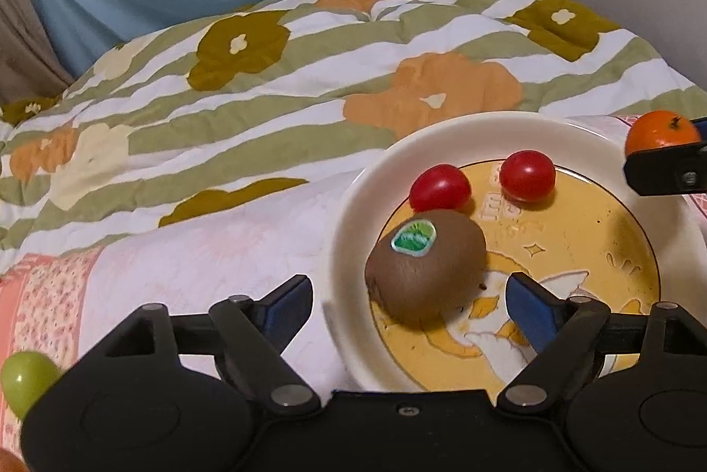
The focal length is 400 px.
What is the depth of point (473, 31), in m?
0.688
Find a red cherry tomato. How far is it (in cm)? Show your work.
Pixel: (441, 187)
Opposite edges: (410, 190), (470, 184)
Span in pixels = √((470 - 410)² + (190 - 184)²) = 60 px
Real span ≈ 3.4 cm
Depth = focal length · real span / span in pixels = 400 · 3.4 / 60 = 22.7 cm
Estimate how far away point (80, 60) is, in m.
1.054
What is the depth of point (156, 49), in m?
0.834
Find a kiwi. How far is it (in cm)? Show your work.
Pixel: (429, 267)
Opposite edges: (369, 291), (484, 240)
Span in pixels = √((484 - 369)² + (291 - 240)²) = 126 px
Real span ≈ 5.9 cm
Depth = focal length · real span / span in pixels = 400 · 5.9 / 126 = 18.7 cm
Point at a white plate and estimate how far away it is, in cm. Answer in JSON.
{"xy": [470, 139], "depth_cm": 24.8}
